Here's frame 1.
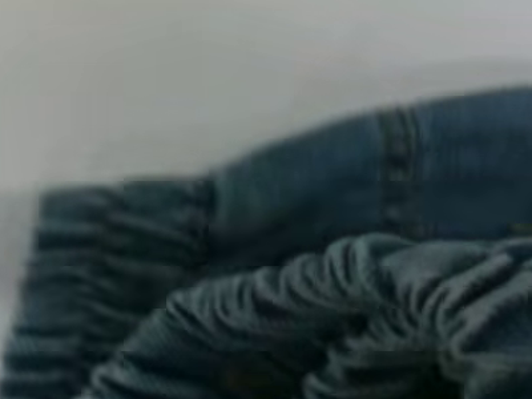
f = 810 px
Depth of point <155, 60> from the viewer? The camera is 23.7 centimetres from point <155, 60>.
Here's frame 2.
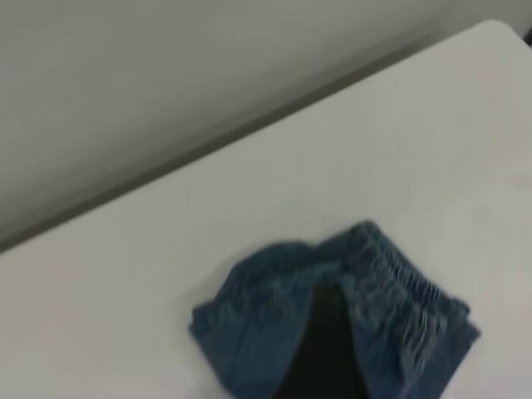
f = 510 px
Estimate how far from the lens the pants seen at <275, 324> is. Roughly 55.5 centimetres.
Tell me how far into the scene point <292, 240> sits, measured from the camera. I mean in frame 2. Point <292, 240> sits about 64.0 centimetres away.
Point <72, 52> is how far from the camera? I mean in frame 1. Estimated at 23.3 centimetres.
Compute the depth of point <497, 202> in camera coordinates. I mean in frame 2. Roughly 68.0 centimetres from the viewpoint.
